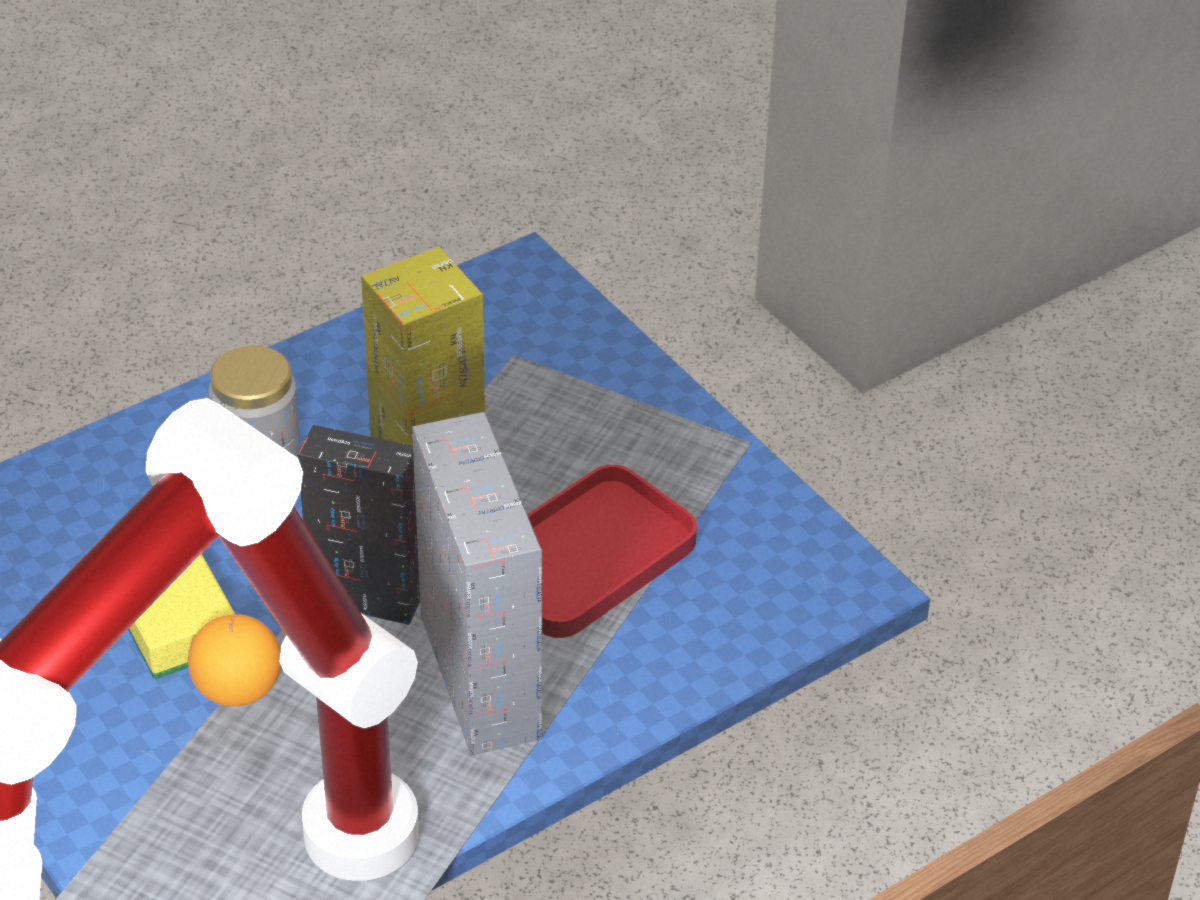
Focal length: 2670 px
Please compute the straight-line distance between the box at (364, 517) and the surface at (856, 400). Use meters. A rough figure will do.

1.5 meters

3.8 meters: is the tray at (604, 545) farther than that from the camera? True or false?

false

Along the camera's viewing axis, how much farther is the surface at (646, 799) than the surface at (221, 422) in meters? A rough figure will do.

1.4 meters

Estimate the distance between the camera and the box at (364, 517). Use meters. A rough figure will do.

2.1 meters

